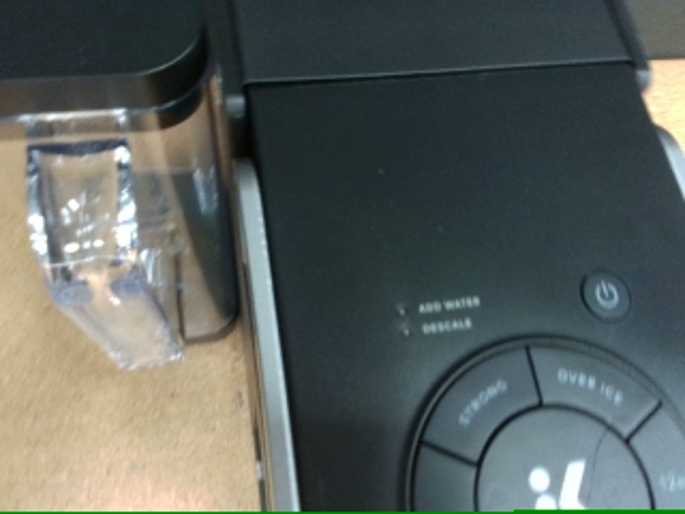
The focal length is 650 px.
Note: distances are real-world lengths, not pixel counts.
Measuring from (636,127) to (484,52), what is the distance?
0.149 feet

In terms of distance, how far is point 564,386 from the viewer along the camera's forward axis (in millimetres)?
146

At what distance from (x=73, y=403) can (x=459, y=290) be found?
0.35 m

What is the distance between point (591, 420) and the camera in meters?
0.14

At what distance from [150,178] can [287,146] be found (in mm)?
74

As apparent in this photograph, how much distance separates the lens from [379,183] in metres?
0.16

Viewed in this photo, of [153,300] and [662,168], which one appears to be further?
[153,300]

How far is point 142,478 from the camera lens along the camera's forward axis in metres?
0.41

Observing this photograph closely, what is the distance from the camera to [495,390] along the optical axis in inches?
5.67

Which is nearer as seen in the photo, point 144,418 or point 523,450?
point 523,450

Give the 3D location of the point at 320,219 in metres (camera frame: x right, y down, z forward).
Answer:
(-0.008, -0.009, 0.154)

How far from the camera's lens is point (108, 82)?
0.536ft

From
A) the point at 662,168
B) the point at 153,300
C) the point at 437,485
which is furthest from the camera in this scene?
the point at 153,300

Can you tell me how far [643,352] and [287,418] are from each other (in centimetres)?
8.3

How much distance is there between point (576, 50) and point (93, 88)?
0.425ft

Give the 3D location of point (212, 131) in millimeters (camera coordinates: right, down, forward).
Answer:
(-44, -39, 207)

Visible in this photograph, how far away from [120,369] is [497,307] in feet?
1.12

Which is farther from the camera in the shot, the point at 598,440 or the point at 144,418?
the point at 144,418

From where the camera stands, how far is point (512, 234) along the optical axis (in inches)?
6.29

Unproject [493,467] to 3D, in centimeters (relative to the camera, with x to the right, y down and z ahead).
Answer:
(2.9, 4.4, 13.8)

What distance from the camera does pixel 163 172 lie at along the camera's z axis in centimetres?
21.4

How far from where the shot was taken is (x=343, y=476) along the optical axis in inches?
5.30

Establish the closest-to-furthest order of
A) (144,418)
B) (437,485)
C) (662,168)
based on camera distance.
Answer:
(437,485), (662,168), (144,418)
